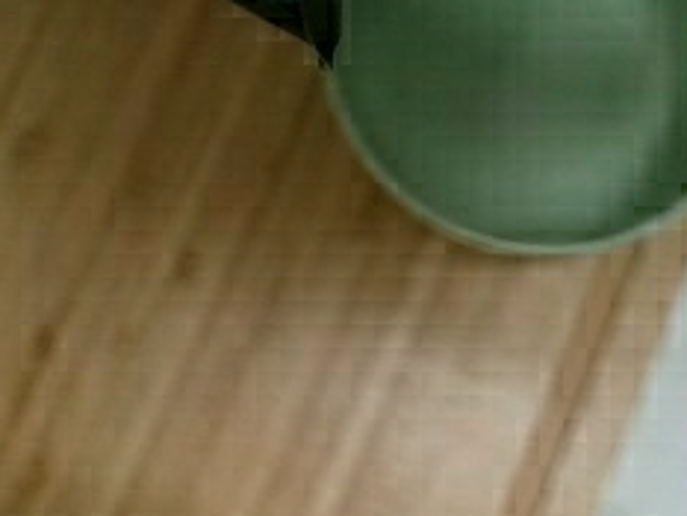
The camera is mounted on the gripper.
Question: Let me know the depth of pixel 169,467.
Answer: 27.4 centimeters

Question: Depth estimate for pixel 316,172, please.
Answer: 28.0 centimeters

Question: How far is pixel 266,178 from where the picture was taken?
Answer: 28.0 centimeters

